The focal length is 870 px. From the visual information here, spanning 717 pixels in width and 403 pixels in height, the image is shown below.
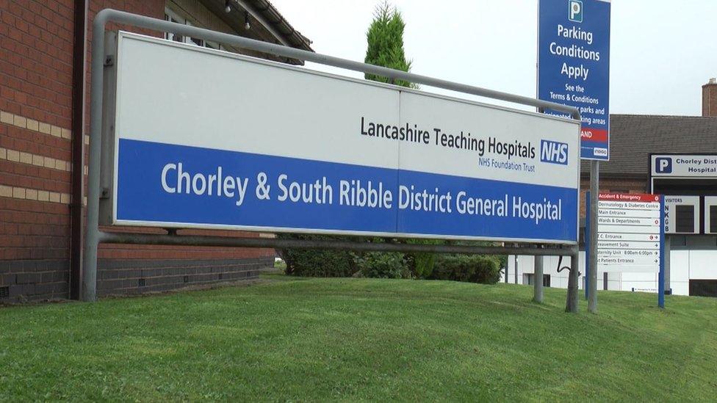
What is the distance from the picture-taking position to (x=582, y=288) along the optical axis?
23.9 meters

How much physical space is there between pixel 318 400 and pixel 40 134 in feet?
18.6

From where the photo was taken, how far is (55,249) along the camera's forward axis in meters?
9.77

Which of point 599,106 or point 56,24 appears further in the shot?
point 599,106

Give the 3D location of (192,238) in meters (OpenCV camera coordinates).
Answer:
(-1.66, 0.37, 8.74)

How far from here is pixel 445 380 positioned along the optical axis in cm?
622

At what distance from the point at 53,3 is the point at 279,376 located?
6151mm

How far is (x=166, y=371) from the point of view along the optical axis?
16.8 ft

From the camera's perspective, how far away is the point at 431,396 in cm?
578

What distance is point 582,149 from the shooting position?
13664mm

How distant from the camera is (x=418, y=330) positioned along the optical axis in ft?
25.7

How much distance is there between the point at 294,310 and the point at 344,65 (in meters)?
3.05

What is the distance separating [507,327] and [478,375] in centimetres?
277

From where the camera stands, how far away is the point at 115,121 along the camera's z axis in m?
7.89

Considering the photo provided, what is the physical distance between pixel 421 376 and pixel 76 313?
288cm

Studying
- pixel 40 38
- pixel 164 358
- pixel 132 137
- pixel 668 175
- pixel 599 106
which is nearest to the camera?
pixel 164 358

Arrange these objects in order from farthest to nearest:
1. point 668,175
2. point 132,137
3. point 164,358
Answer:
point 668,175
point 132,137
point 164,358

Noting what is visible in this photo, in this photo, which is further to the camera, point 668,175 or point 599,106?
point 668,175

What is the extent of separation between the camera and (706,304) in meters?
19.1

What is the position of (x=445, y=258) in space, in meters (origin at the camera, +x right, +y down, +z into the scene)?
(2.34, 1.54, 23.44)

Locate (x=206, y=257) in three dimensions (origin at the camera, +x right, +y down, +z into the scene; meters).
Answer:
(-2.62, 0.97, 15.11)

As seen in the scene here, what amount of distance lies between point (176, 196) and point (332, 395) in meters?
3.55

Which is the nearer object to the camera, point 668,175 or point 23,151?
point 23,151
